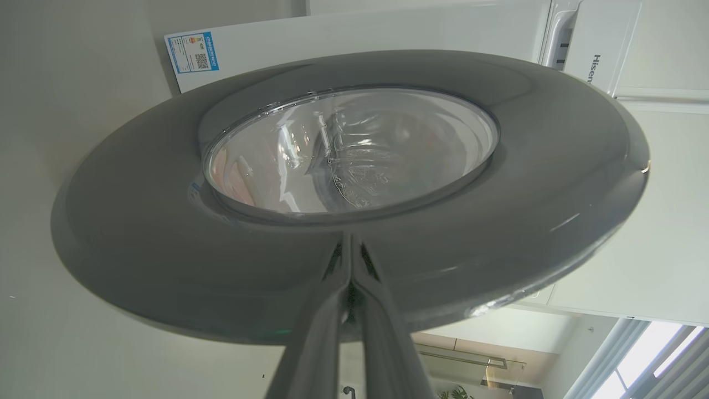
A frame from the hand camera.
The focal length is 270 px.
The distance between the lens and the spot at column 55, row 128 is 40.5cm.
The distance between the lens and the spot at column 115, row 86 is 50.0cm.
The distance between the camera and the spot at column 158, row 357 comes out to 57.1cm.
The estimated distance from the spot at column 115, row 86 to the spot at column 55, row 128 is 14.6cm.
